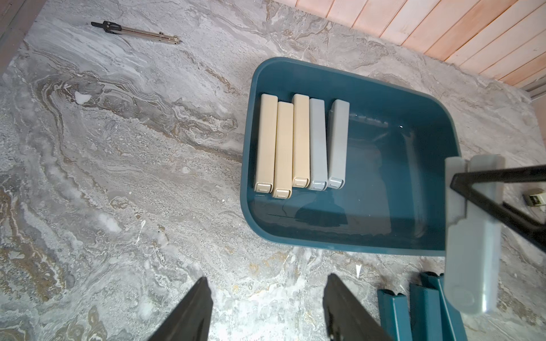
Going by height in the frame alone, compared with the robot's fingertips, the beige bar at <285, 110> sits higher.
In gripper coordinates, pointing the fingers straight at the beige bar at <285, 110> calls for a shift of 3 centimetres right and 4 centimetres up.
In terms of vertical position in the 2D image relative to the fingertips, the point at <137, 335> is further down.
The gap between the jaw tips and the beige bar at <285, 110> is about 25 centimetres.
